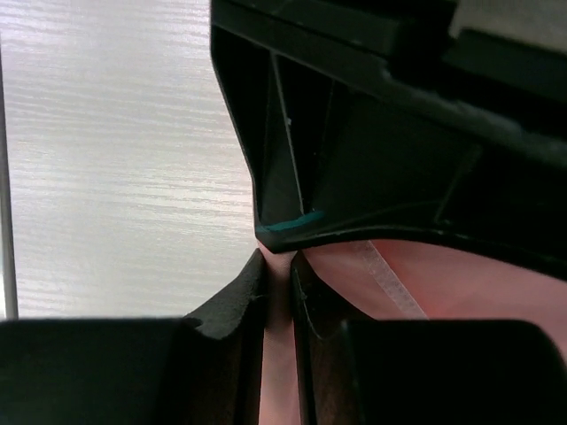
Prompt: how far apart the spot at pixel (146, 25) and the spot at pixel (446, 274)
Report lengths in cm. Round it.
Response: 17 cm.

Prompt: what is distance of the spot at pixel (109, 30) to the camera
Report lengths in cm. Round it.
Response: 14 cm.

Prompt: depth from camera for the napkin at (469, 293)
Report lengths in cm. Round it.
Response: 15 cm.

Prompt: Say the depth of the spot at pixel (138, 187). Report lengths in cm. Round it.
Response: 16 cm.

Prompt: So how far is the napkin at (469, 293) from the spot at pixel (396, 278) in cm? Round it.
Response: 3 cm.

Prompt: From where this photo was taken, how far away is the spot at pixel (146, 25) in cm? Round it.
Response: 14 cm.

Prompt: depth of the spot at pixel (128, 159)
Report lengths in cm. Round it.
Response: 15 cm.

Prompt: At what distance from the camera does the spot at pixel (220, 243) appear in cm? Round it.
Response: 16 cm.

